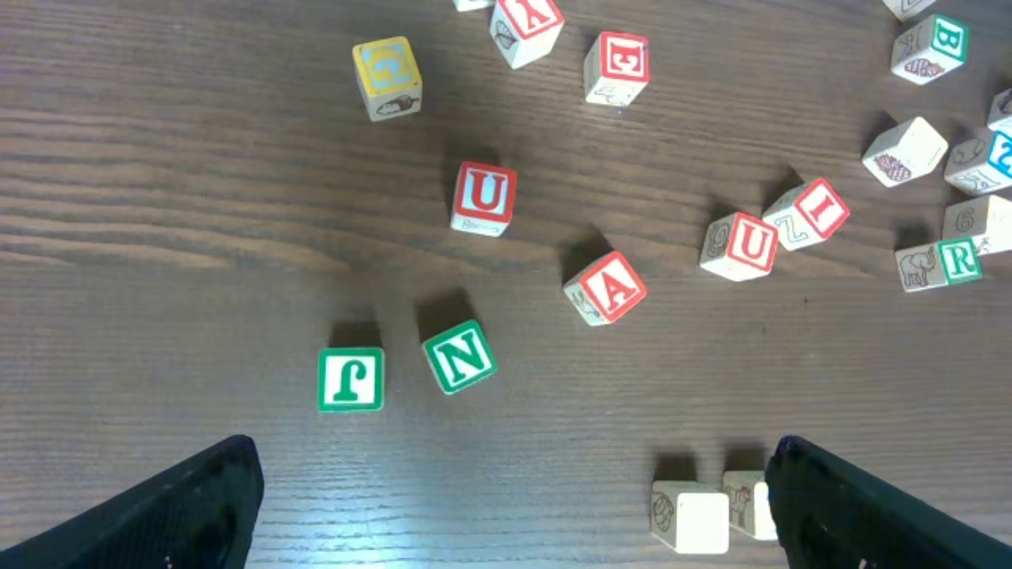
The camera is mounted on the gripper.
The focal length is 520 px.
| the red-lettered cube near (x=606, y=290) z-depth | 27.7 cm |
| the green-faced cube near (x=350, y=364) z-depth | 24.6 cm |
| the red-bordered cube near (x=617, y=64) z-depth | 29.9 cm |
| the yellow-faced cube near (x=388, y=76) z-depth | 27.0 cm |
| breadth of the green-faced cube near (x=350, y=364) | 3.0 cm |
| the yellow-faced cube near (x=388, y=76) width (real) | 3.1 cm |
